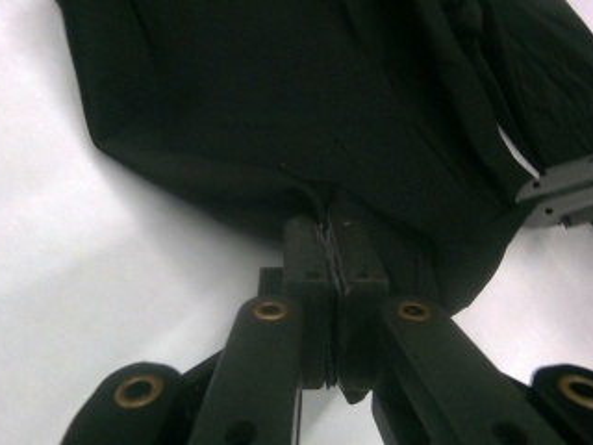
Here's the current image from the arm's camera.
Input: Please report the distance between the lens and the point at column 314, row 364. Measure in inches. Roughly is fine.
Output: 3in
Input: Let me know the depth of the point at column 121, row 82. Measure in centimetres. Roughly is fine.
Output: 12cm
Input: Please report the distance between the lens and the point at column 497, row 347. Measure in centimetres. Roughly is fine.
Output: 18cm
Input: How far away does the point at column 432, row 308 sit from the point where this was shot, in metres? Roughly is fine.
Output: 0.07m
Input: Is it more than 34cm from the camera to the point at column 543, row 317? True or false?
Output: false
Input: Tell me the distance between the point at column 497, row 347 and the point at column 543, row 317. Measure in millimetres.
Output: 40mm
